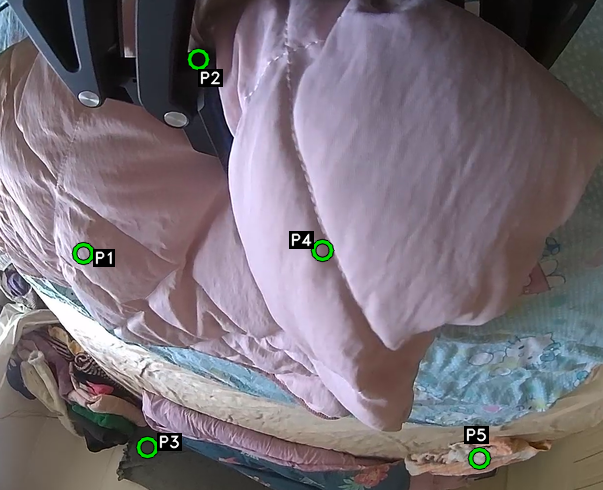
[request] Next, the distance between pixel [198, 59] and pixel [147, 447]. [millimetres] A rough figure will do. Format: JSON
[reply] {"value_mm": 2230}
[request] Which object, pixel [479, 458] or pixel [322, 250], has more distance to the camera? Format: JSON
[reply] {"value": "pixel [479, 458]"}
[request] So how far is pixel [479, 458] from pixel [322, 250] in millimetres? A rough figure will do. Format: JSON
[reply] {"value_mm": 1003}
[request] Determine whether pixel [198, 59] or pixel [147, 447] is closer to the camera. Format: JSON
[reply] {"value": "pixel [198, 59]"}
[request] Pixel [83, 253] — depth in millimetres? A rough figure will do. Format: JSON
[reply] {"value_mm": 130}
